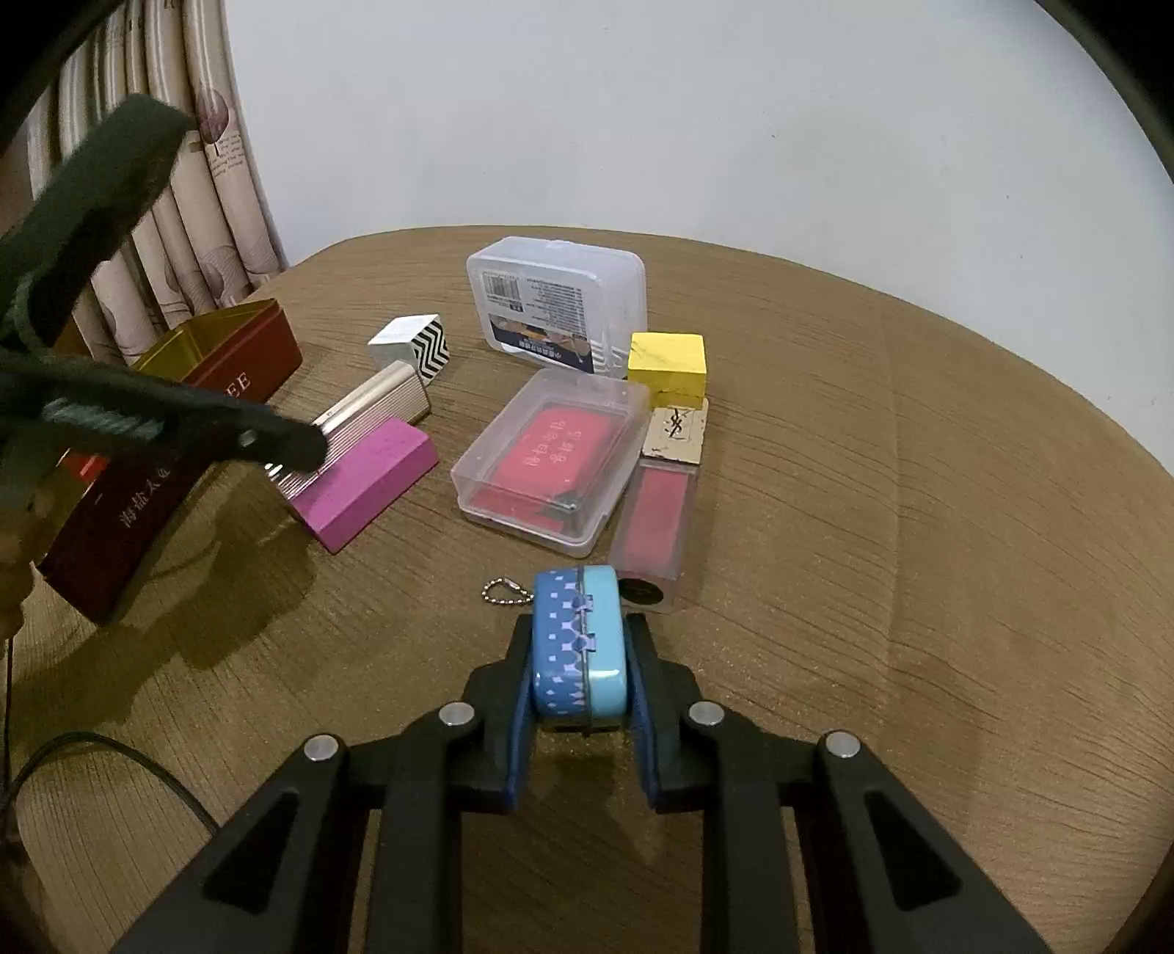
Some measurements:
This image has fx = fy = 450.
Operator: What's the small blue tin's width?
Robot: 2.2 cm.
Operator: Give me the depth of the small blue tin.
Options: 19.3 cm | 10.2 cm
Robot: 10.2 cm
